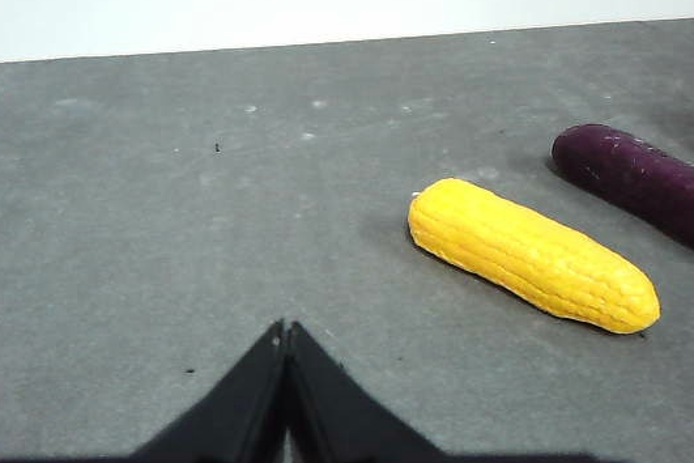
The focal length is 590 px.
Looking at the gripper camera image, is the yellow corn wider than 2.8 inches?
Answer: No.
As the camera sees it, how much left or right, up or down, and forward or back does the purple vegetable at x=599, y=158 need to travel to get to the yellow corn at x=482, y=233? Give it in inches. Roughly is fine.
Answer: Left by 4 inches, down by 2 inches and back by 3 inches.
